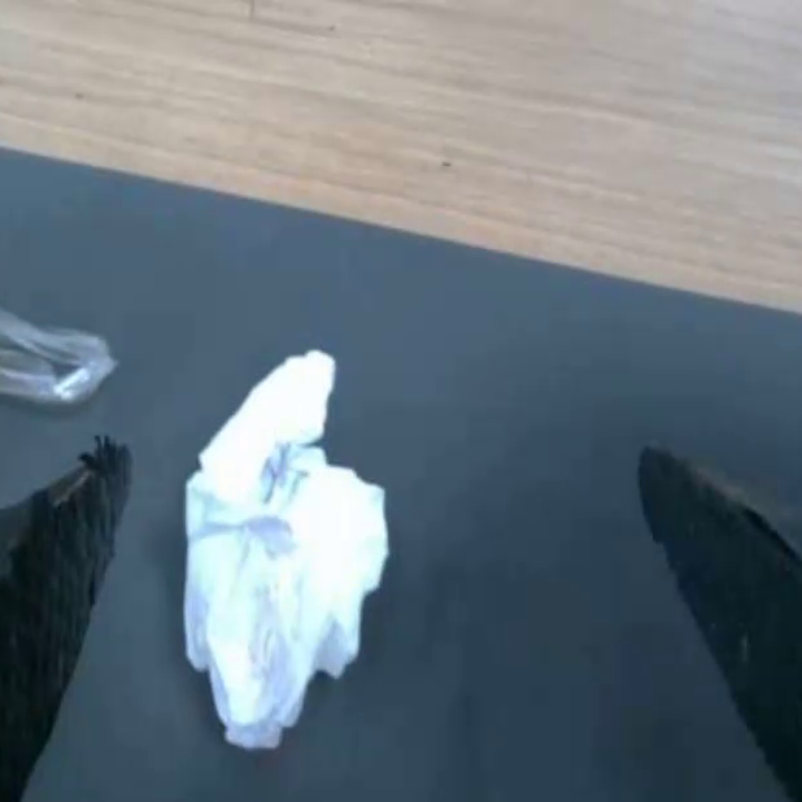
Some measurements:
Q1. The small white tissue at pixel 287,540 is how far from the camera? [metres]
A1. 0.145 m

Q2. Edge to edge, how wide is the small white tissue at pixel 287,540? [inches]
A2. 1.9 in

